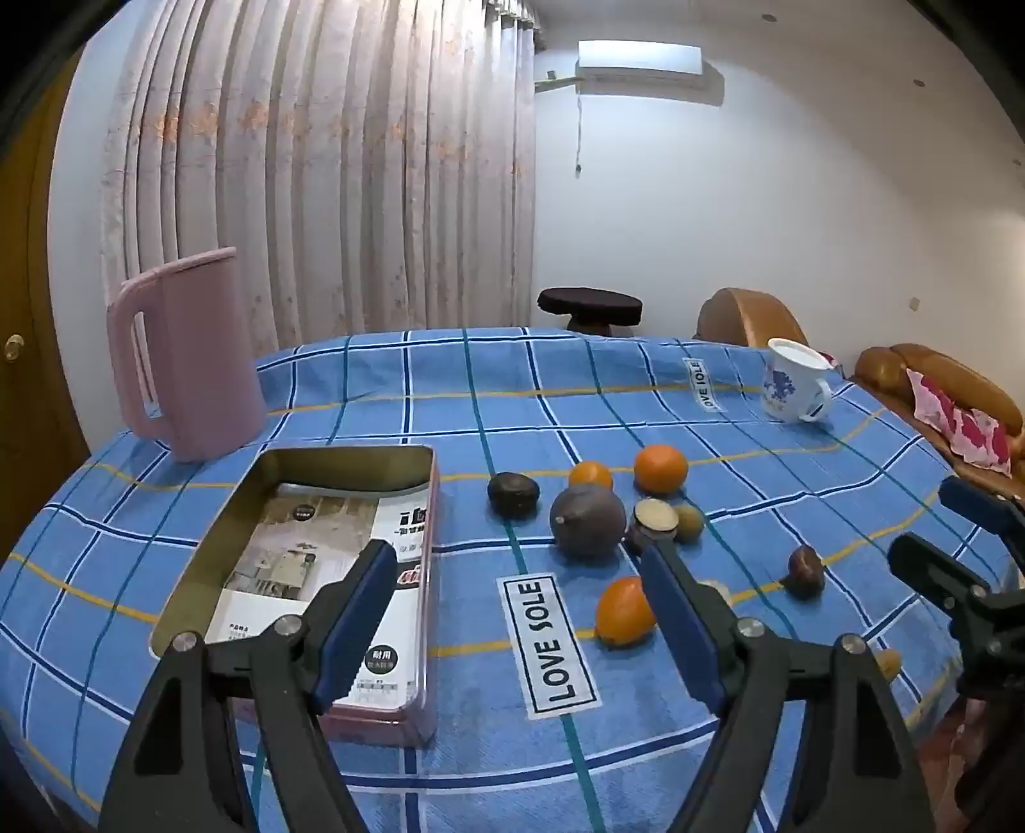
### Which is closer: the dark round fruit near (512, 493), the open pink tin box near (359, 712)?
The open pink tin box.

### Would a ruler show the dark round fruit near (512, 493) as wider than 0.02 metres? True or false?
True.

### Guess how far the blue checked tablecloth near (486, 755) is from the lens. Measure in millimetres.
139 millimetres.

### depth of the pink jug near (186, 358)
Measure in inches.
11.1 inches.

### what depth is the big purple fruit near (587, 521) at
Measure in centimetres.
23.5 centimetres.

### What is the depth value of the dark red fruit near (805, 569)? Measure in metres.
0.204 metres.

